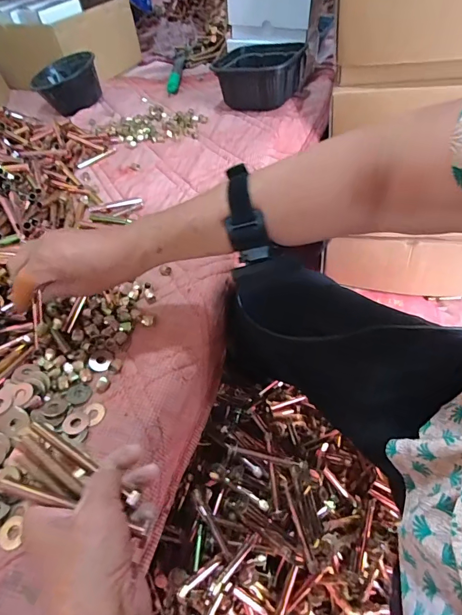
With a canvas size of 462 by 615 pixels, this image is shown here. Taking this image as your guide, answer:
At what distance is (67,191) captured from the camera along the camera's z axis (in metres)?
0.644

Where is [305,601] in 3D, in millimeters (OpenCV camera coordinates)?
(100, 395, 505)

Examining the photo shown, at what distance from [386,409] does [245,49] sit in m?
0.770

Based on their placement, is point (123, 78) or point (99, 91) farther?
point (123, 78)

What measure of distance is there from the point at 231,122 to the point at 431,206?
55.8 cm

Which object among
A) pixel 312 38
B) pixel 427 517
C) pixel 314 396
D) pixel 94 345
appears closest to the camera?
pixel 427 517

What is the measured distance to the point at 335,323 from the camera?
1.392 feet

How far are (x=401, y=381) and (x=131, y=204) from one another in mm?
459

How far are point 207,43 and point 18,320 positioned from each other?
0.970 meters

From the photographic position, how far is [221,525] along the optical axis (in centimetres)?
50.0

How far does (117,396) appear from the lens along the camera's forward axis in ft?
1.283

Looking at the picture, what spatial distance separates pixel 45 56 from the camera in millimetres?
907

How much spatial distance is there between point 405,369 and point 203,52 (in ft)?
3.347

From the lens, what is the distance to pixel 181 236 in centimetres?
34.8

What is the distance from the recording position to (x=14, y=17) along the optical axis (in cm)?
87.3

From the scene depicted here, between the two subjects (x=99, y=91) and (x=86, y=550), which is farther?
(x=99, y=91)

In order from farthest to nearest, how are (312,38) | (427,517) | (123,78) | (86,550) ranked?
(123,78), (312,38), (427,517), (86,550)

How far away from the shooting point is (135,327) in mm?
442

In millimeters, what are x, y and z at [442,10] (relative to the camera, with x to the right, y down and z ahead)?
(324, -456, 577)

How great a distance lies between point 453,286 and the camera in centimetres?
96.0

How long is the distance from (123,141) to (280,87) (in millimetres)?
320

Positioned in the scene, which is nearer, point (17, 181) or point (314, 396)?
point (314, 396)

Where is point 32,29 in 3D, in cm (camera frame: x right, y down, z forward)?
(-45.6, -64.1, 86.9)
